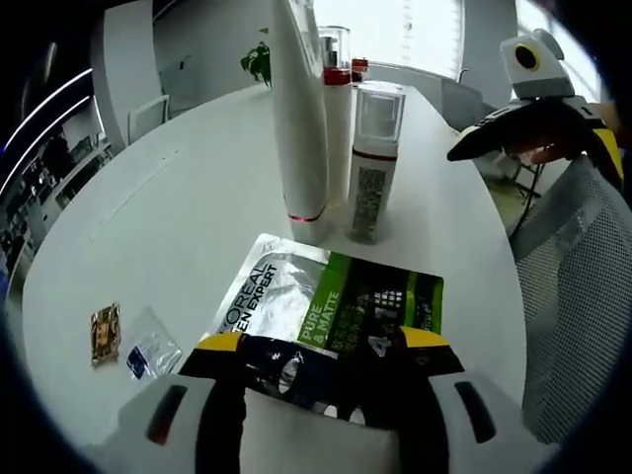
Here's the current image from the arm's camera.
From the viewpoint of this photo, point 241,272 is 160 mm away.
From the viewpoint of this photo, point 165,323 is 124 mm away.
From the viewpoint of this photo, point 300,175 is 124 mm away.
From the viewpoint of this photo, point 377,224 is 158 mm away.
